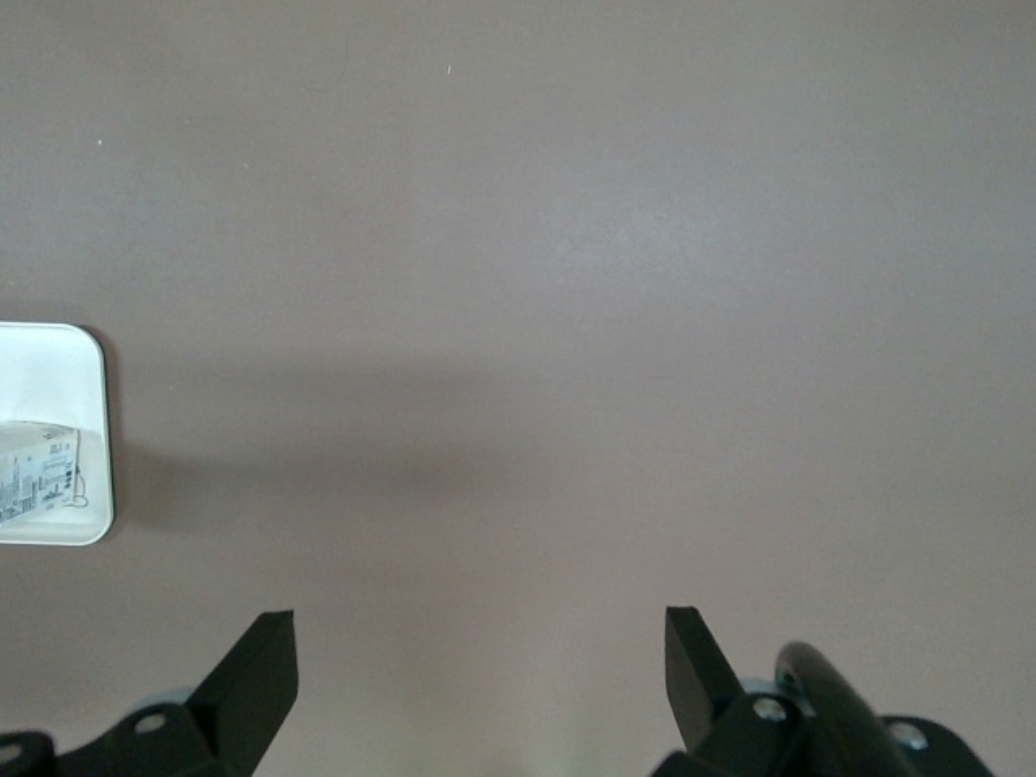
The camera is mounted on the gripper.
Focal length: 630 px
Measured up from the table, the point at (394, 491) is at 0 mm.
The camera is 593 mm above the table.
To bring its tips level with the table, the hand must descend 441 mm.
